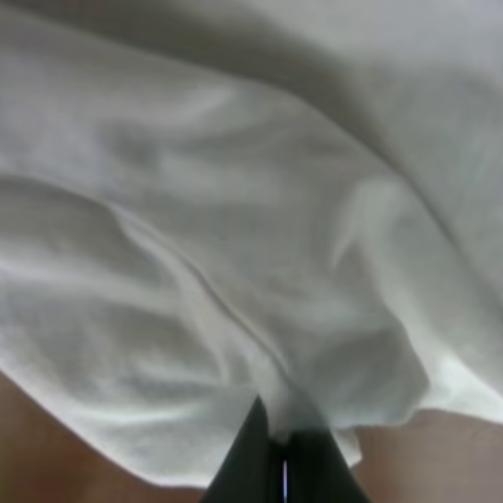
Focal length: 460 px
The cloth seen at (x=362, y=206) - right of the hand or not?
Yes.
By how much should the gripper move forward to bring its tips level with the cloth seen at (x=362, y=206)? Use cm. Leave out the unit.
2.2
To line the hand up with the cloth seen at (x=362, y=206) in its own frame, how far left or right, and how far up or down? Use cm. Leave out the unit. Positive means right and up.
[1.7, 3.7]
